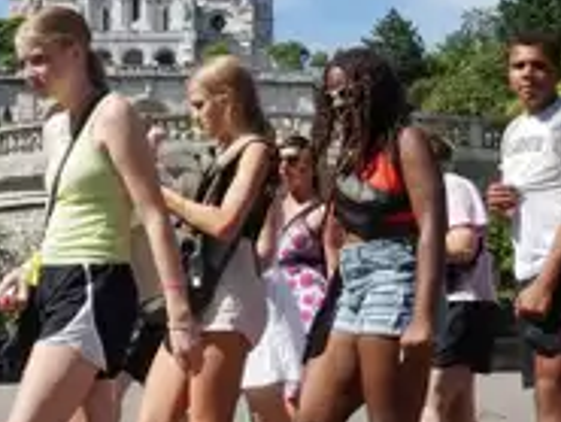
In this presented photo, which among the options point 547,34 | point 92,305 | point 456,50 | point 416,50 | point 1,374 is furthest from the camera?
point 416,50

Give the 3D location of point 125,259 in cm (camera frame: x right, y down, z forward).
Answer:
(-46, 14, 432)

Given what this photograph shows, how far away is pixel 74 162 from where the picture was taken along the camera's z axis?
4338mm

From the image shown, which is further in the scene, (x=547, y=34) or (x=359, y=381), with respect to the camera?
(x=547, y=34)

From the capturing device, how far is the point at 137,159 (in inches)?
168

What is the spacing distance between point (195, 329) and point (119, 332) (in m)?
0.22

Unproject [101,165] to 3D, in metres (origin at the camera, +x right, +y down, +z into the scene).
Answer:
(-0.54, -0.14, 4.32)

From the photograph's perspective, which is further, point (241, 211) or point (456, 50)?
point (456, 50)

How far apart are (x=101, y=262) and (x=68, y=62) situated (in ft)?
2.09

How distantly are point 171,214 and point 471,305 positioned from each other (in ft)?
6.06

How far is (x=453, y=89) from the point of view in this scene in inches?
1807

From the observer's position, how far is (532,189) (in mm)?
5783

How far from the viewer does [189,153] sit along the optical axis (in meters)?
31.6

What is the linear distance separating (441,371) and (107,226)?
212 cm

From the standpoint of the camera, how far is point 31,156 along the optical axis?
112ft

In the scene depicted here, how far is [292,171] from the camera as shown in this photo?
20.1 feet

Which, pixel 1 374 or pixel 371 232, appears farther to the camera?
pixel 1 374

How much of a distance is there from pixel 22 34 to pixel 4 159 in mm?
30918

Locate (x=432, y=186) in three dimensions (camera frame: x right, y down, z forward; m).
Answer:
(0.47, -0.08, 4.50)

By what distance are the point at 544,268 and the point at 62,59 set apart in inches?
68.8

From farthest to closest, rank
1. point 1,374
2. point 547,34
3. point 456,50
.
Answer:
point 456,50 > point 1,374 > point 547,34

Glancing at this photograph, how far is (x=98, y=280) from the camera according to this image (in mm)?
4179

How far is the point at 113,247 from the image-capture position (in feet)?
14.0
